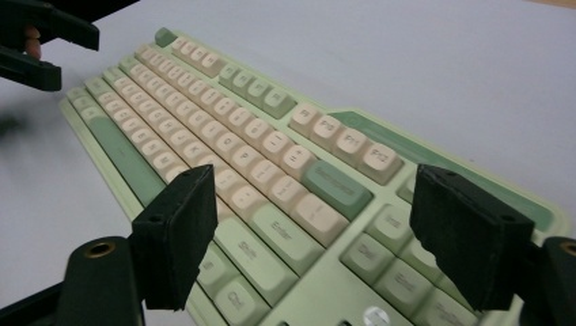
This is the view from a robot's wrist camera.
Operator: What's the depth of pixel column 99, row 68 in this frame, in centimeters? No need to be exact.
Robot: 36 cm
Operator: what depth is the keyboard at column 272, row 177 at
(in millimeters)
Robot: 171 mm
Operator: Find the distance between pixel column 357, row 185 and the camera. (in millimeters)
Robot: 153 mm
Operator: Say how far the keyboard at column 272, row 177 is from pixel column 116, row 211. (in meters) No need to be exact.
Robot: 0.13 m
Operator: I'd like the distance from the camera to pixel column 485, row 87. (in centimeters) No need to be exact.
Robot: 23 cm
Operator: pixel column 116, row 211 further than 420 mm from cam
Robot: no
